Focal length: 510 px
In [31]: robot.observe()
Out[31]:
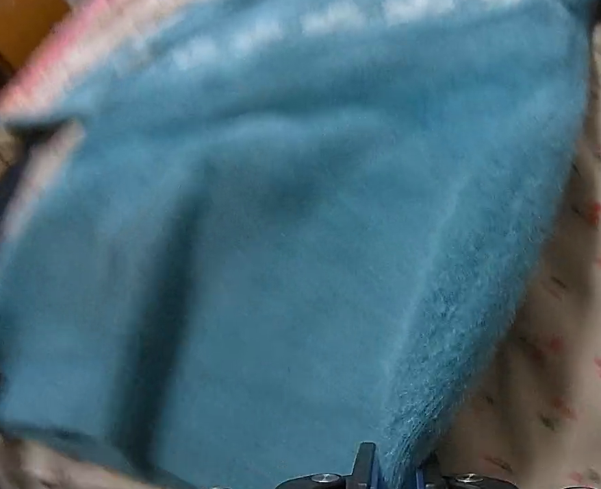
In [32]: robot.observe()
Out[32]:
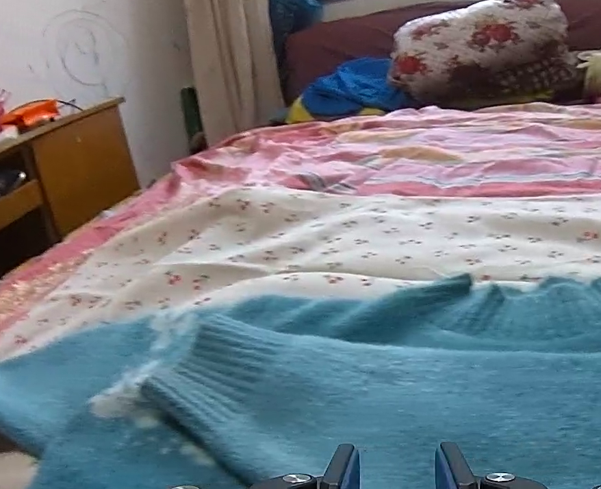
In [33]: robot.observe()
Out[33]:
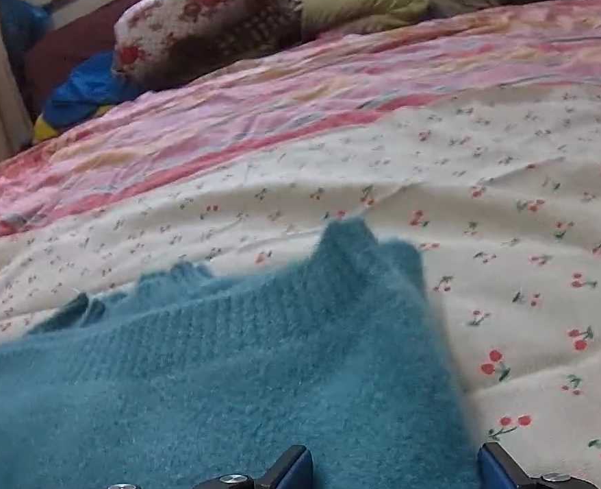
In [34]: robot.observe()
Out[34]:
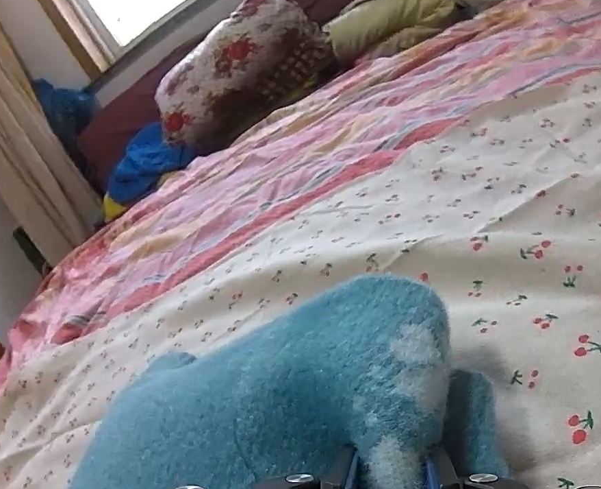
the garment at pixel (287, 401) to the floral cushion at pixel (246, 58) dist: 155.3 cm
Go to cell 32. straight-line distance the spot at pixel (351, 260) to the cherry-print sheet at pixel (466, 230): 11.0 cm
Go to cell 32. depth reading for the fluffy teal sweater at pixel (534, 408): 19.7 cm
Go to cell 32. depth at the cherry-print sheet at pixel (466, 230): 45.2 cm
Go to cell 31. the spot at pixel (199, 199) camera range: 32.2 cm
